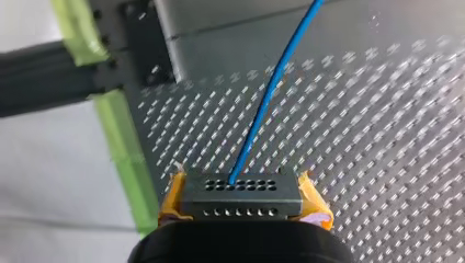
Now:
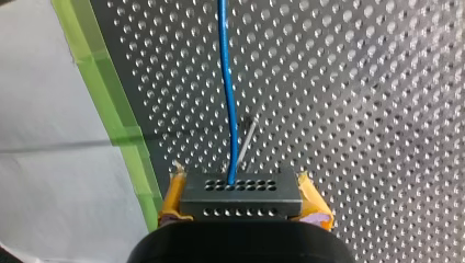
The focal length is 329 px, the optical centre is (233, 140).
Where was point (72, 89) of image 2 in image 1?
[107, 182]
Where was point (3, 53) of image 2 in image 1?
[51, 145]
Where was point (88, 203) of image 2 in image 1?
out of view
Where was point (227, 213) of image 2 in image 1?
moved
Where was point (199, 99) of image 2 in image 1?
hidden
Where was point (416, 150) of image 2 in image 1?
out of view
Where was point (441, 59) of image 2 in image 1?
[452, 206]
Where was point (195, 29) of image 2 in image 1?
[220, 149]
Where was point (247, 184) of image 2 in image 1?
on the gripper
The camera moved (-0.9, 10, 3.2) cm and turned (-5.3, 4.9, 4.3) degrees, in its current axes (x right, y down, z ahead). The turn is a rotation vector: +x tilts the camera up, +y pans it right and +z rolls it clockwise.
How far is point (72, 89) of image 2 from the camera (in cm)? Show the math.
Same point in image 1: (107, 182)
Lens distortion: small
Without the rotation = (107, 182) rotated by (5.3, -4.9, -4.3) degrees = (77, 163)
Disparity in y = 163 - 89 = 74 px
Pixels from centre = 163 - 140 = 23 px
Depth = (focal length * move down - pixels from centre * move ahead) / disparity = (329 * 10 - 23 * 3.2) / 74 = (3290 - 73.6) / 74 = 3216.4 / 74 = 43.5 cm
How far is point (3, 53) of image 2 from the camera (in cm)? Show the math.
Same point in image 1: (51, 145)
Lens distortion: small
Without the rotation = (51, 145) rotated by (5.3, -4.9, -4.3) degrees = (12, 129)
Disparity in y = 129 - 53 = 76 px
Pixels from centre = 129 - 140 = -11 px
Depth = (focal length * move down - pixels from centre * move ahead) / disparity = (329 * 10 - (-11) * 3.2) / 76 = (3290 - (-35.2)) / 76 = 3325.2 / 76 = 43.8 cm
